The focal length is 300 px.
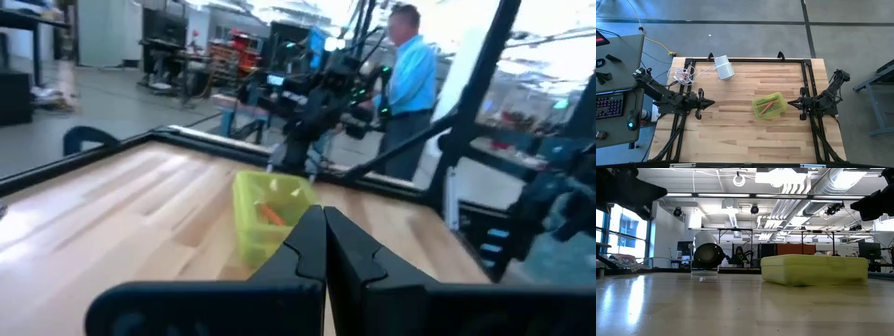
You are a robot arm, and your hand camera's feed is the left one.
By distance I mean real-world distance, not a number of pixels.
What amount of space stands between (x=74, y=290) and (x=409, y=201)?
0.684 meters

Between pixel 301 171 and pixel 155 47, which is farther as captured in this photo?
pixel 155 47

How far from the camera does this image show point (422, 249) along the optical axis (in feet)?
1.742

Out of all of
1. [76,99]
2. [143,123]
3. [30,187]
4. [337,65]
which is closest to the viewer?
[30,187]

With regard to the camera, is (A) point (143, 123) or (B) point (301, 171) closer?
(B) point (301, 171)

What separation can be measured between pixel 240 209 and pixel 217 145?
0.396m

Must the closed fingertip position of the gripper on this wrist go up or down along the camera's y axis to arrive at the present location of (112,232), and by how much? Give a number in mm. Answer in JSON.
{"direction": "down", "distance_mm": 62}

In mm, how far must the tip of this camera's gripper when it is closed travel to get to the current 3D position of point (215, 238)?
353

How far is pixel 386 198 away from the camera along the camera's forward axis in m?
0.740

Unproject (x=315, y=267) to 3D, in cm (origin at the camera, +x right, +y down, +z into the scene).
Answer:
(0.3, 2.0, 6.4)

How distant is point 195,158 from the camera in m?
0.710

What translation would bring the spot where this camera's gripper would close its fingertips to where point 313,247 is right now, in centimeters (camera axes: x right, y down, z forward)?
(-0.7, -0.1, -3.7)

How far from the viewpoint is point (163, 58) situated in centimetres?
474.0

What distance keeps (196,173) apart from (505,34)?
762 millimetres

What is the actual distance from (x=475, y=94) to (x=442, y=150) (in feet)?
0.514

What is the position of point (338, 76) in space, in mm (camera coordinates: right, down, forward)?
(74, -183, 583)

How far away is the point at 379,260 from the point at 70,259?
1.260 ft

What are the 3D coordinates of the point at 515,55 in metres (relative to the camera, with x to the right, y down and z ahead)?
(0.652, -0.349, 0.905)

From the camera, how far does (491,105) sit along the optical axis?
861mm

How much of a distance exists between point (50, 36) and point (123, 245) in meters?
5.362

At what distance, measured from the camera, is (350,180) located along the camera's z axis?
758 millimetres

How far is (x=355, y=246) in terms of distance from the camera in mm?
75

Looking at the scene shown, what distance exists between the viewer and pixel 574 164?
0.692 metres

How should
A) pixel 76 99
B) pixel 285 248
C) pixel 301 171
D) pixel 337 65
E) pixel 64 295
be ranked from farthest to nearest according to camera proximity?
pixel 76 99
pixel 301 171
pixel 337 65
pixel 64 295
pixel 285 248

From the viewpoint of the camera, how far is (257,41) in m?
4.038

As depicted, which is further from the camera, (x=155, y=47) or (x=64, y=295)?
(x=155, y=47)

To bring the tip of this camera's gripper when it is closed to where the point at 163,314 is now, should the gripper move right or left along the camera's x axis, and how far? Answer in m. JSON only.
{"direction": "left", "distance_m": 0.026}
